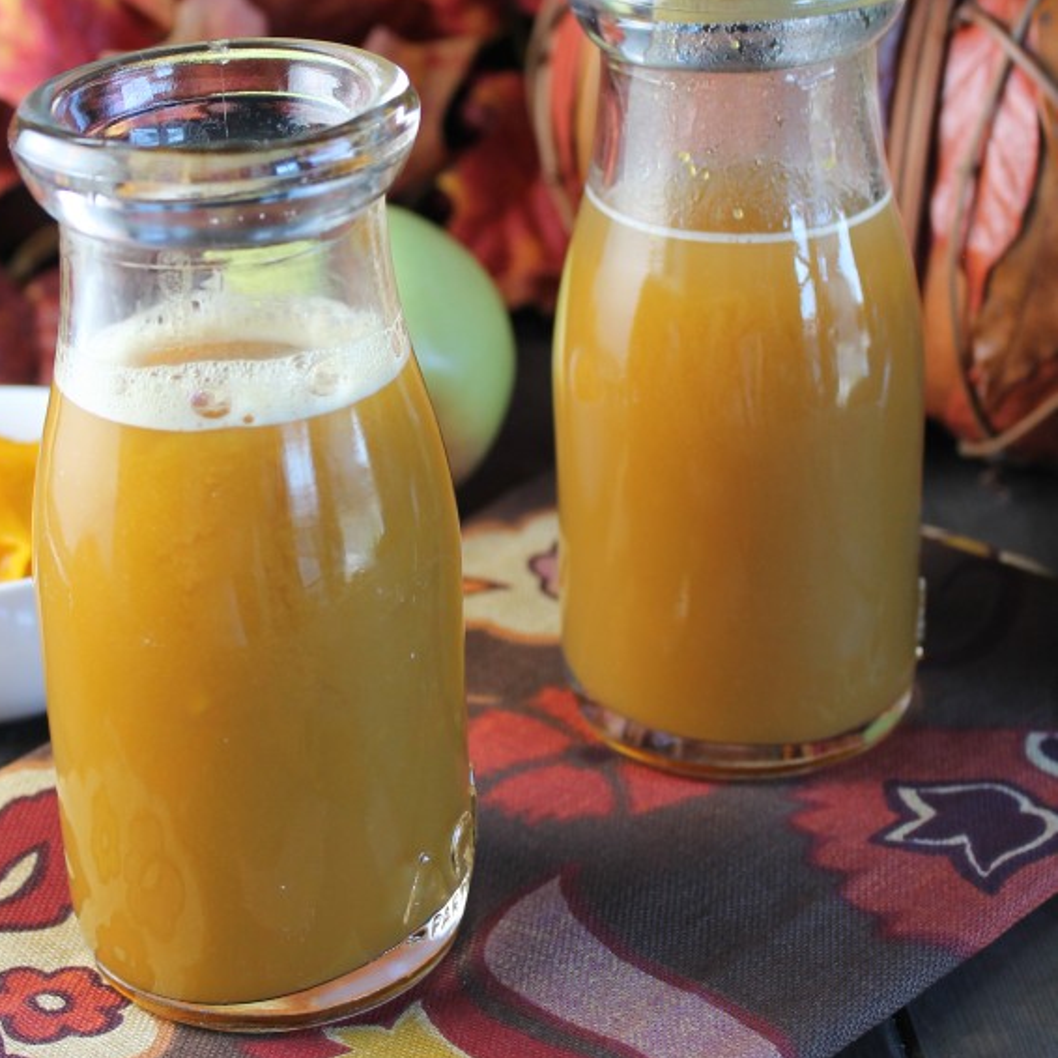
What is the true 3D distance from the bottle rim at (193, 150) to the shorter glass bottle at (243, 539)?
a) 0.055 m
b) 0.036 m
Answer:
a) 0.055 m
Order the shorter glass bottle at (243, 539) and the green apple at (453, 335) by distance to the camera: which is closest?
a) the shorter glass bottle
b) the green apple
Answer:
a) the shorter glass bottle
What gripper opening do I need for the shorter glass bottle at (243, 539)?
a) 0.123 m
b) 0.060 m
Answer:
b) 0.060 m
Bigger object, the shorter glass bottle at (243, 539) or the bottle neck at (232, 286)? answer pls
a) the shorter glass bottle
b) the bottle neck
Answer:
a) the shorter glass bottle
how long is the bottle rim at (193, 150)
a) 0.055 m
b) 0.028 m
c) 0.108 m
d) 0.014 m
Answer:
a) 0.055 m
